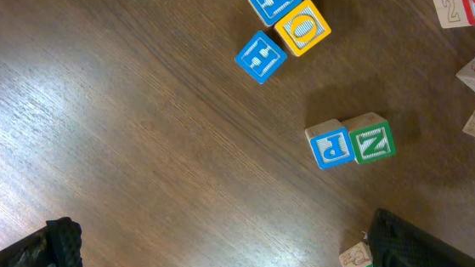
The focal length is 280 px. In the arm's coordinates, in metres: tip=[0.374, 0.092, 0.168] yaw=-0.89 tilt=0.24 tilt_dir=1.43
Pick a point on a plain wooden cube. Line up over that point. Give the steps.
Plain wooden cube: at (473, 73)
Going straight down, the gripper lands at: (246, 118)
Gap right in the image ≈ 0.171 m
Gap up in the image ≈ 0.047 m
Image right, in the arm's axes = (cos(yaw), sin(yaw)) = (cos(-0.89), sin(-0.89)) = (0.629, -0.777)
Image up, in the arm's axes = (-sin(yaw), cos(yaw)) = (0.777, 0.629)
Move = gap right · image right + gap up · image up = 0.171 · (0.629, -0.777) + 0.047 · (0.777, 0.629) = (0.144, -0.103) m
Target = tip + move = (0.374, 0.092) + (0.144, -0.103) = (0.518, -0.011) m
Length of the move = √(0.144² + (-0.103)²) = 0.177 m
Lined up before moving (within 0.02 m)? 0.177 ≥ 0.02, so no
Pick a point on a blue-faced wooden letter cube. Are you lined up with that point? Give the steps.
Blue-faced wooden letter cube: at (260, 58)
Going straight down, the gripper lands at: (246, 118)
Gap right in the image ≈ 0.012 m
Gap up in the image ≈ 0.056 m
Image right, in the arm's axes = (cos(yaw), sin(yaw)) = (cos(-0.89), sin(-0.89)) = (0.629, -0.777)
Image up, in the arm's axes = (-sin(yaw), cos(yaw)) = (0.777, 0.629)
Move = gap right · image right + gap up · image up = 0.012 · (0.629, -0.777) + 0.056 · (0.777, 0.629) = (0.051, 0.026) m
Target = tip + move = (0.374, 0.092) + (0.051, 0.026) = (0.425, 0.118) m
Length of the move = √(0.051² + 0.026²) = 0.057 m
Lined up (within 0.02 m)? 0.057 ≥ 0.02, so no
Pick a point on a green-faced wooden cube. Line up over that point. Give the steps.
Green-faced wooden cube: at (367, 127)
Going straight down, the gripper lands at: (246, 118)
Gap right in the image ≈ 0.098 m
Gap up in the image ≈ 0.004 m
Image right, in the arm's axes = (cos(yaw), sin(yaw)) = (cos(-0.89), sin(-0.89)) = (0.629, -0.777)
Image up, in the arm's axes = (-sin(yaw), cos(yaw)) = (0.777, 0.629)
Move = gap right · image right + gap up · image up = 0.098 · (0.629, -0.777) + 0.004 · (0.777, 0.629) = (0.065, -0.074) m
Target = tip + move = (0.374, 0.092) + (0.065, -0.074) = (0.439, 0.018) m
Length of the move = √(0.065² + (-0.074)²) = 0.098 m
Lined up before moving (within 0.02 m)? 0.098 ≥ 0.02, so no
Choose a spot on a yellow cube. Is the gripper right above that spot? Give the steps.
Yellow cube: at (303, 28)
Going straight down, the gripper lands at: (246, 118)
Gap right in the image ≈ 0.042 m
Gap up in the image ≈ 0.078 m
Image right, in the arm's axes = (cos(yaw), sin(yaw)) = (cos(-0.89), sin(-0.89)) = (0.629, -0.777)
Image up, in the arm's axes = (-sin(yaw), cos(yaw)) = (0.777, 0.629)
Move = gap right · image right + gap up · image up = 0.042 · (0.629, -0.777) + 0.078 · (0.777, 0.629) = (0.087, 0.016) m
Target = tip + move = (0.374, 0.092) + (0.087, 0.016) = (0.461, 0.108) m
Length of the move = √(0.087² + 0.016²) = 0.088 m
Lined up (within 0.02 m)? 0.088 ≥ 0.02, so no
